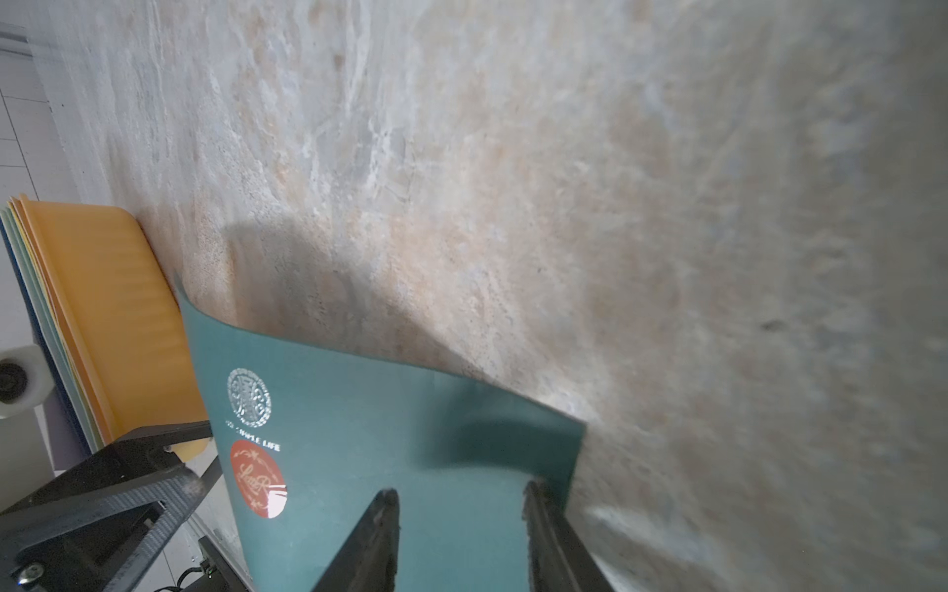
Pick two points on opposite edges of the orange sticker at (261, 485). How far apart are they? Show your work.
Physical size ≈ 4.0 cm
Edges: (243, 440), (274, 516)
Apparent size = √((274 - 243)² + (516 - 440)²) = 82 px
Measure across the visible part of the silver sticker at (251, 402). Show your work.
Physical size ≈ 2.6 cm
Edges: (236, 368), (262, 425)
Apparent size = √((262 - 236)² + (425 - 368)²) = 63 px
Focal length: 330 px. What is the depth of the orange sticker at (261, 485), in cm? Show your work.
Depth = focal length · physical size / apparent size = 330 · 4.0 / 82 = 16.1 cm
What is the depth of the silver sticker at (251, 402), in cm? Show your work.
Depth = focal length · physical size / apparent size = 330 · 2.6 / 63 = 13.6 cm
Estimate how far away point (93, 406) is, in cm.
22.9
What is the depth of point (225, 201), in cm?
18.4
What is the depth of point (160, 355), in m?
0.262
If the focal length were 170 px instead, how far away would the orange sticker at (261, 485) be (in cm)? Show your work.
Depth = focal length · physical size / apparent size = 170 · 4.0 / 82 = 8.3 cm
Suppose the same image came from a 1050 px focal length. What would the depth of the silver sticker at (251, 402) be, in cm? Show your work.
Depth = focal length · physical size / apparent size = 1050 · 2.6 / 63 = 43.3 cm
